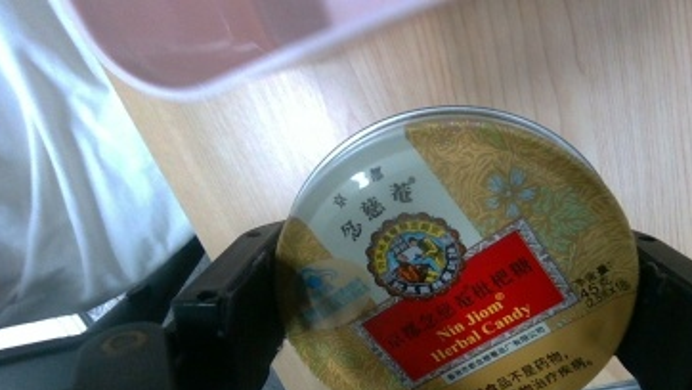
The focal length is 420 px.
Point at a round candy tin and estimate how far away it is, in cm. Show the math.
Position in the image: (459, 257)
Edges: (280, 269), (637, 269)
Span in pixels = 637 − 280 = 357 px
Actual span ≈ 6.9 cm
Depth = focal length × actual span / span in pixels = 420 × 6.9 / 357 = 8.1 cm
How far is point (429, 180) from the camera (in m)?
0.072
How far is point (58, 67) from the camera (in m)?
0.238
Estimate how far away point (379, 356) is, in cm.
8.6
